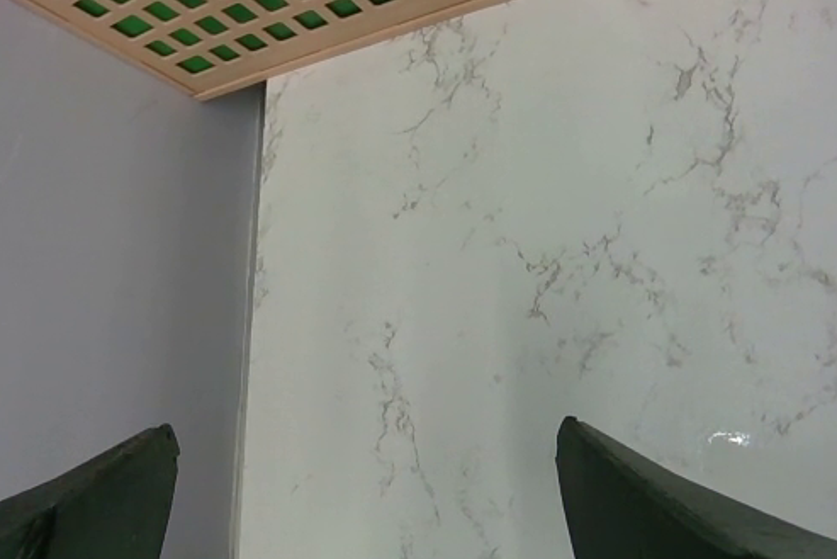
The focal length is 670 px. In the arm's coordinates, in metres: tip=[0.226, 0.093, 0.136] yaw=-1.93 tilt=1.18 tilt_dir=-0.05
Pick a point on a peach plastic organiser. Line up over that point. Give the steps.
Peach plastic organiser: pixel (216, 17)
Going straight down, the gripper lands at: (570, 457)
Error right in the image: about -0.142 m
Error up in the image: about 0.219 m
Image right, in the arm's axes = (cos(yaw), sin(yaw)) = (cos(-1.93), sin(-1.93)) = (-0.352, -0.936)
Image up, in the arm's axes = (-sin(yaw), cos(yaw)) = (0.936, -0.352)
Move = error right * image right + error up * image up = -0.142 * (-0.352, -0.936) + 0.219 * (0.936, -0.352) = (0.255, 0.056) m
Goal = tip + move = (0.226, 0.093) + (0.255, 0.056) = (0.481, 0.149) m
Distance to move = sqrt(0.255^2 + 0.056^2) = 0.261 m
Lined up before the move (within 0.02 m)? 0.261 >= 0.02, so no
